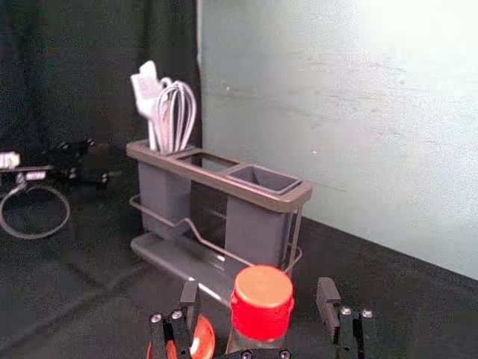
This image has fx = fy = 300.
width (the red cap) (mm) = 30
sensor-to-red cap distance (mm) = 129
